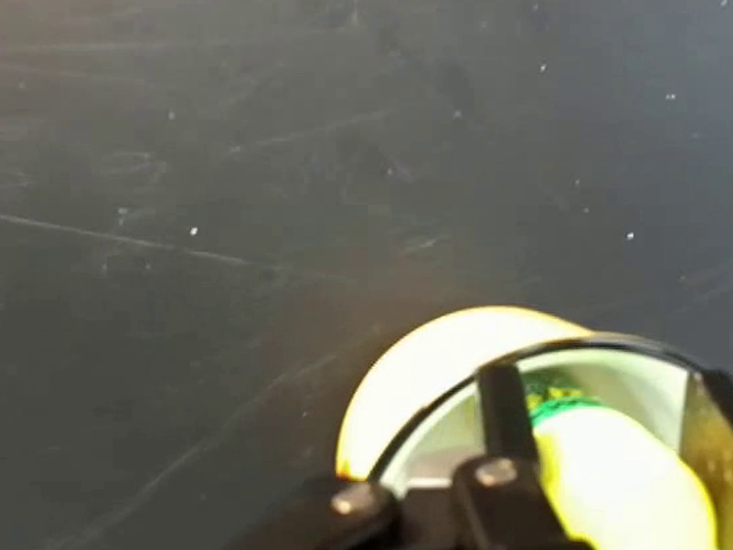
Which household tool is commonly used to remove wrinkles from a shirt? A clothes iron.
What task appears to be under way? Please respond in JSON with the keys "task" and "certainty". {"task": "handling pale yellow items with a gripper above a dark surface", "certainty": "low"}
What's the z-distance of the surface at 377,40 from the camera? Around 260 millimeters.
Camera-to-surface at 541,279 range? Around 271 millimeters.
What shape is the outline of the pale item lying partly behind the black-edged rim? Its visible outline is rounded.
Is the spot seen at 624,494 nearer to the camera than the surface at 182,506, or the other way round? The spot seen at 624,494.
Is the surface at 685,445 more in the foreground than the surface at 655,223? Yes.
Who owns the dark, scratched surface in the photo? Cannot be determined from the photo.
